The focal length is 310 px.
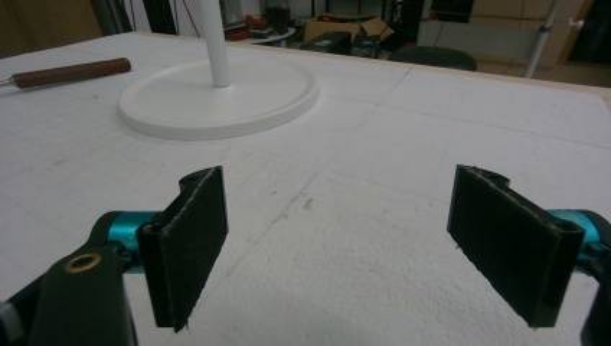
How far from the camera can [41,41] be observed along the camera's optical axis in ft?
4.999

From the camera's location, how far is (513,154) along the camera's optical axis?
9.34 inches

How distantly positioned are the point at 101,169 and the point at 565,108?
0.413 metres

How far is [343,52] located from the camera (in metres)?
1.803

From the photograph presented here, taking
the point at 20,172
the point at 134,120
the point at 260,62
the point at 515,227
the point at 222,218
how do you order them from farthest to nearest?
the point at 260,62
the point at 134,120
the point at 20,172
the point at 222,218
the point at 515,227

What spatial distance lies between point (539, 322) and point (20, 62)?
2.192 ft

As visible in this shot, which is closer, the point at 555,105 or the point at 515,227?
the point at 515,227

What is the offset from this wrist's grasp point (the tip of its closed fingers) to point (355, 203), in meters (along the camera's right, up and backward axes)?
(0.022, -0.013, -0.083)

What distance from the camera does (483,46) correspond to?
1.768m

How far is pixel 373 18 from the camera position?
2.735 m

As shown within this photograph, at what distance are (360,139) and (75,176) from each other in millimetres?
218

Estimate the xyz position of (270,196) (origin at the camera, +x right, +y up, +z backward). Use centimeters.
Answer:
(-2.3, -1.6, -20.3)

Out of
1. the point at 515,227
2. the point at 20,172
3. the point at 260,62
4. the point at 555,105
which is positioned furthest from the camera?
the point at 260,62

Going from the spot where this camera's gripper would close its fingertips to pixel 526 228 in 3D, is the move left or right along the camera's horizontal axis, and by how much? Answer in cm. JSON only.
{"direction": "right", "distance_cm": 4.1}

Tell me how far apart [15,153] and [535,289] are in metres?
0.345

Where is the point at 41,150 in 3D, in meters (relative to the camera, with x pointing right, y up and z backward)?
(-0.219, 0.018, -0.258)

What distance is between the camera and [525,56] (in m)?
1.650

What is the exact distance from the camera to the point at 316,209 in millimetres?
192

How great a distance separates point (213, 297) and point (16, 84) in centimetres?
41.0

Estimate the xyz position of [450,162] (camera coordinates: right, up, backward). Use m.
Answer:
(0.107, 0.008, -0.231)

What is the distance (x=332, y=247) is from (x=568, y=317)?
10.7 cm

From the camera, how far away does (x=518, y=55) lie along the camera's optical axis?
167.2 cm

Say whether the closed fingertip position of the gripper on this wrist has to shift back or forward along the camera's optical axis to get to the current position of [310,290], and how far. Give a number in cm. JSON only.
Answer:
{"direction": "forward", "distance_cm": 3.5}

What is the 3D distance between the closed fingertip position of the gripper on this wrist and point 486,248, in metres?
0.051

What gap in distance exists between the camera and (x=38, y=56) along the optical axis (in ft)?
1.668

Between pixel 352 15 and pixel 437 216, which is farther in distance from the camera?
pixel 352 15

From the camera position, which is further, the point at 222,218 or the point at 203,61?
the point at 203,61
